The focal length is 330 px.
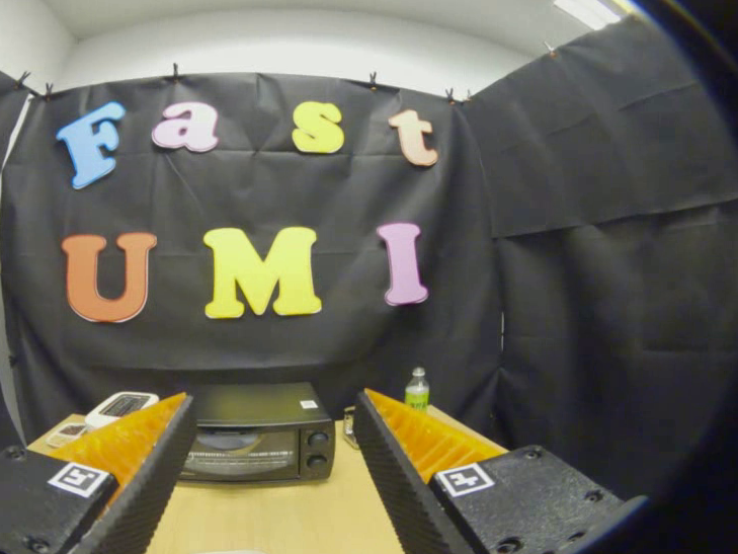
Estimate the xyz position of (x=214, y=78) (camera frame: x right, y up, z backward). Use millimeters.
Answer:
(-512, 863, -893)

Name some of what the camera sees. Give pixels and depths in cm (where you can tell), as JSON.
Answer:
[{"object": "black toaster oven", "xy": [257, 433], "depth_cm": 47.8}, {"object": "wooden table", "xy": [321, 529]}, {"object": "small green-labelled bottle", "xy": [417, 389], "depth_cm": 75.5}]

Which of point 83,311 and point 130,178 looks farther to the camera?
point 130,178

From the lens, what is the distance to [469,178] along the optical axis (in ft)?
3.993

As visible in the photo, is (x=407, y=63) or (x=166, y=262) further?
(x=407, y=63)

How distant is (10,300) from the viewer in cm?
50.5

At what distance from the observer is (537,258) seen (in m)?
1.050

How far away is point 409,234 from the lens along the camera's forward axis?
3.584ft

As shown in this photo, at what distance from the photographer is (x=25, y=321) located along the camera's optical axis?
535 millimetres

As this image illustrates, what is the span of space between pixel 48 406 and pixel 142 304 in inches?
21.43

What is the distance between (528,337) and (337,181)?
0.922 metres

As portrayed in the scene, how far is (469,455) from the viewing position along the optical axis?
9.1cm

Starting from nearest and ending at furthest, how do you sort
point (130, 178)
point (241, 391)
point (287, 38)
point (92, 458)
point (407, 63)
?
point (92, 458)
point (241, 391)
point (130, 178)
point (287, 38)
point (407, 63)

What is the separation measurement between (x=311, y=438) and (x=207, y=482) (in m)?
0.252

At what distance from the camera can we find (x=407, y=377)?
1.051 metres

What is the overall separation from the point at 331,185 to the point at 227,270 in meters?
0.469

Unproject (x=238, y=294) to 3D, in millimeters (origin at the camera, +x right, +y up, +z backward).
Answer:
(-369, -58, -874)

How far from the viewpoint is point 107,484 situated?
0.150 feet
